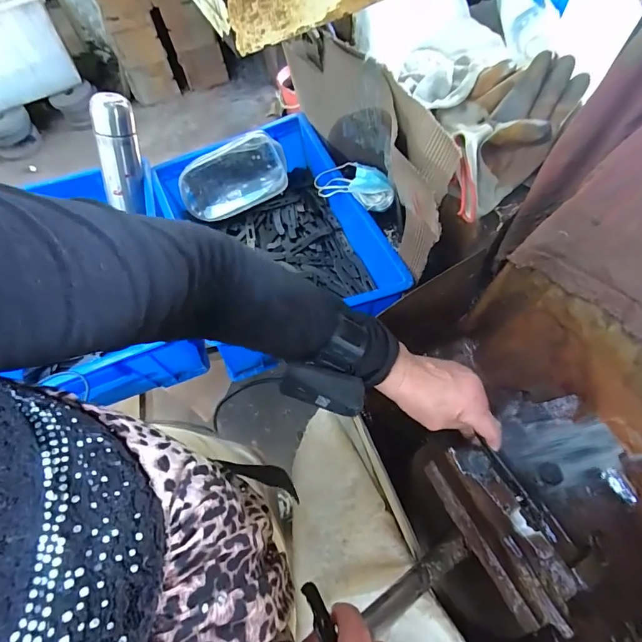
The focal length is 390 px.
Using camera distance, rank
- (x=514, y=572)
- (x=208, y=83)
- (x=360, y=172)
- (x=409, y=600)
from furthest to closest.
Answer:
1. (x=208, y=83)
2. (x=360, y=172)
3. (x=514, y=572)
4. (x=409, y=600)

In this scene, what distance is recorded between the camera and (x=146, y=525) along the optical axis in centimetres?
16.5

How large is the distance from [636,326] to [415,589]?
0.926ft

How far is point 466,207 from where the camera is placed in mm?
445

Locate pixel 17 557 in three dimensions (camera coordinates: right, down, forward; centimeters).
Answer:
(-10.0, 7.8, 12.9)

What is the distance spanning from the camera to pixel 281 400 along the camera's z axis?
4.137ft

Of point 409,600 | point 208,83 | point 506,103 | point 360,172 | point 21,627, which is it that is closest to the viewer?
point 21,627

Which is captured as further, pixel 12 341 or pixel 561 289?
pixel 561 289

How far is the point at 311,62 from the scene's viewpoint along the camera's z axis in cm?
55.0

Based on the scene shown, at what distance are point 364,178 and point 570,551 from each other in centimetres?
55.7

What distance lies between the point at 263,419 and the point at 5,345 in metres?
1.148

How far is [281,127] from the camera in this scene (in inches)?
28.35

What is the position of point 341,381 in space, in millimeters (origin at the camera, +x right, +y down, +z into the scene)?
(18, 52, 340)

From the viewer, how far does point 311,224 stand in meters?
0.744

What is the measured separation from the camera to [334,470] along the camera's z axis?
1.616 ft

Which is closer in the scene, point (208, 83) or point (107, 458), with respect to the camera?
point (107, 458)

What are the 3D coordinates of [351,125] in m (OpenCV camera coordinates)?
(0.046, -0.294, 0.594)

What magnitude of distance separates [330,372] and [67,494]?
0.707 feet

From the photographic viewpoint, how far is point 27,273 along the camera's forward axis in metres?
0.170

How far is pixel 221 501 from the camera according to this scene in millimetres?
193

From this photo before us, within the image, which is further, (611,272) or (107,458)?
(611,272)

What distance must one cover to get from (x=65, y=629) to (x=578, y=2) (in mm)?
758

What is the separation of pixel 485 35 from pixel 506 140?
0.916 feet
